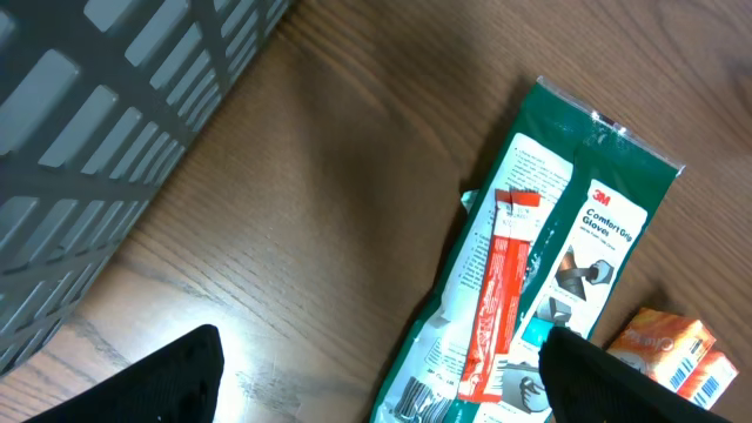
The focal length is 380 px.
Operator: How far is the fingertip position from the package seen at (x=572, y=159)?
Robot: 0.240 metres
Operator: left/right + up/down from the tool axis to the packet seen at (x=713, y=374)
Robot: right 0.256 metres, down 0.166 metres
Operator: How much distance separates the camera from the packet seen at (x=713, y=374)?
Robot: 0.288 metres
